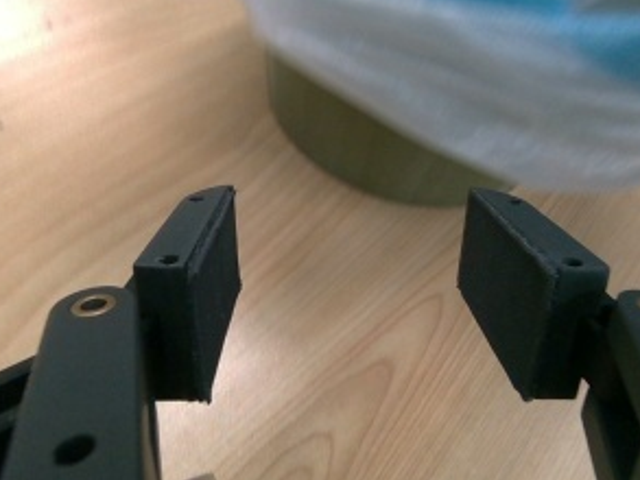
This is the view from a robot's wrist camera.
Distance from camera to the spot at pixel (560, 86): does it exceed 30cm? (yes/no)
No.

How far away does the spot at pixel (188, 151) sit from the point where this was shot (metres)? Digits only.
0.234

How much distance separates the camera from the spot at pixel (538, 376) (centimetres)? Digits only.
8.2

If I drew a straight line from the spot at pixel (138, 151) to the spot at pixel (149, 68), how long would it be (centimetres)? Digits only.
6.0

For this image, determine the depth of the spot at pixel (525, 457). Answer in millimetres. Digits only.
178

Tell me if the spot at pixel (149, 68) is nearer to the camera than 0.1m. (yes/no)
No.

